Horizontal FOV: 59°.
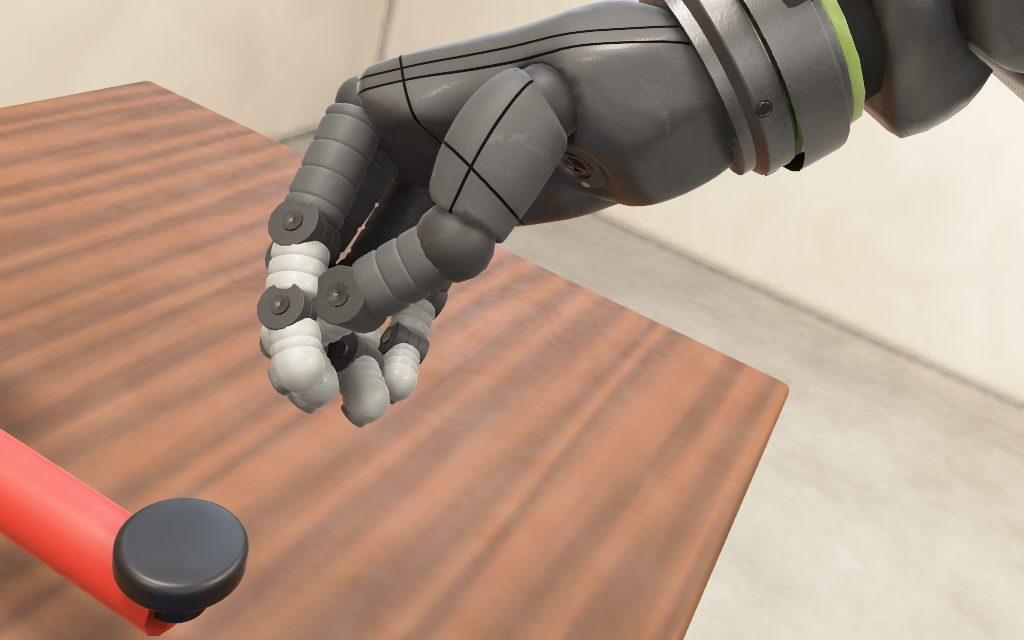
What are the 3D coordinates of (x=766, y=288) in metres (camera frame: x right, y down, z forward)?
(0.842, -0.104, 2.993)

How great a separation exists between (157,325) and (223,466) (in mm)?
158

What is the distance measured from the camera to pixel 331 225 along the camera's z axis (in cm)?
22.1

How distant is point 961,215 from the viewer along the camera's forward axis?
8.701 feet

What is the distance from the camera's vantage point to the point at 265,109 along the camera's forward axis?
2860mm

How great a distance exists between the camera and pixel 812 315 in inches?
115.60

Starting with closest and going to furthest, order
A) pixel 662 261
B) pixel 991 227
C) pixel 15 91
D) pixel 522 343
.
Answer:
pixel 522 343, pixel 15 91, pixel 991 227, pixel 662 261

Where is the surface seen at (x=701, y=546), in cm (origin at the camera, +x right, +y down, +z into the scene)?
(13.0, 15.5, 61.9)

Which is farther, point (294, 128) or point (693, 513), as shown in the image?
point (294, 128)

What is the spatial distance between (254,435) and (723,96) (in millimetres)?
469

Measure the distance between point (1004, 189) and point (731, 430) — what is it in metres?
2.246

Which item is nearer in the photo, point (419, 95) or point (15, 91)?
point (419, 95)

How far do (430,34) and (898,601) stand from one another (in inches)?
92.07

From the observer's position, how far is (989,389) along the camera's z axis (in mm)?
2797

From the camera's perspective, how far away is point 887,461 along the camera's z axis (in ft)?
7.563

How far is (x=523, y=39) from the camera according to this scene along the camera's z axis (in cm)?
21.0

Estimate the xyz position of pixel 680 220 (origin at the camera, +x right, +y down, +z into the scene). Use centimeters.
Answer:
(56.6, -33.4, 303.8)

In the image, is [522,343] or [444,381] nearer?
[444,381]

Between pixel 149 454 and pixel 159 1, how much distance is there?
205.1cm

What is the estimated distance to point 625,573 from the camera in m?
0.578

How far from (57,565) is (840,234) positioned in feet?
9.039

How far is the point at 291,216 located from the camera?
215 mm

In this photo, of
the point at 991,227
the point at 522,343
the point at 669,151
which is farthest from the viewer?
the point at 991,227
